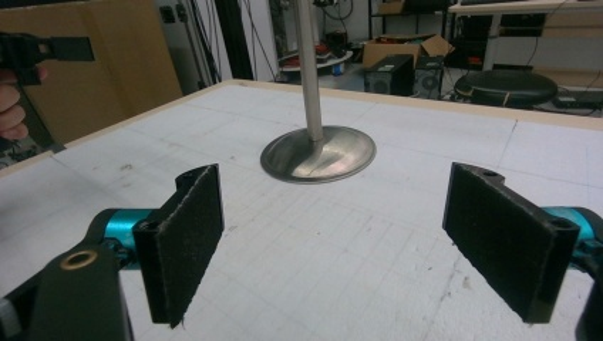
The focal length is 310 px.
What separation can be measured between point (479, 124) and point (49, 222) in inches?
21.15

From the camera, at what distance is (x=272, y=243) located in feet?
0.89

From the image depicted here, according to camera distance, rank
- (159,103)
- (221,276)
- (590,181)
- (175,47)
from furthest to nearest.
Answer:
(175,47)
(159,103)
(590,181)
(221,276)

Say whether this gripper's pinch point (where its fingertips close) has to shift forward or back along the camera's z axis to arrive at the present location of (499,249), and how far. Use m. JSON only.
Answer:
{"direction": "back", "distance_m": 0.035}

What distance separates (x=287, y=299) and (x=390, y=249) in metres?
0.09

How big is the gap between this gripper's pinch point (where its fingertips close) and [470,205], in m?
0.05

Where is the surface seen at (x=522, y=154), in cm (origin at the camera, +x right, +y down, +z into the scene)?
(24.2, -1.7, 33.6)

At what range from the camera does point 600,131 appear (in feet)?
1.16

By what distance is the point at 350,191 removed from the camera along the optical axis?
0.32 m

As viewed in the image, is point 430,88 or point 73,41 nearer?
point 73,41

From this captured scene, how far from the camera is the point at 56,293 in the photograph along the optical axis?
0.05 metres

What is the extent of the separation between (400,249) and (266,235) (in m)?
0.12

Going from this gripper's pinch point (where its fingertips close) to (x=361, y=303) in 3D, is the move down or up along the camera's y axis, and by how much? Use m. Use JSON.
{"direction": "down", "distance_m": 0.085}

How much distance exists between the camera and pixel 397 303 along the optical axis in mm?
208

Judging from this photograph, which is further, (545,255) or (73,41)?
(73,41)

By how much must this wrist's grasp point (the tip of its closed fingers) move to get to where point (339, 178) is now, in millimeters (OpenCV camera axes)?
(33, 3, 226)

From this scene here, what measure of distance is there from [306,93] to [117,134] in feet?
1.28

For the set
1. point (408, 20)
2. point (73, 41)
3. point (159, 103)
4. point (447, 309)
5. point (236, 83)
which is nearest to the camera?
point (447, 309)

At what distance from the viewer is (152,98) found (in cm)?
195.1

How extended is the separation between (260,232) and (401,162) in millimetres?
179

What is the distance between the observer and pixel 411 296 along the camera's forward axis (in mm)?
210

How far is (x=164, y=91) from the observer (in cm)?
200.8

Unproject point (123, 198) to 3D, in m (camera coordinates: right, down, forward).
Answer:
(-0.212, 0.034, 0.366)

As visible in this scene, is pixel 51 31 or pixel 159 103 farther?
pixel 159 103

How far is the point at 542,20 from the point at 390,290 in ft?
7.00

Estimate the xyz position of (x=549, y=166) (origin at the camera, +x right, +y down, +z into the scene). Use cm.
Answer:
(25.1, -0.3, 31.0)

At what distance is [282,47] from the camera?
129.22 inches
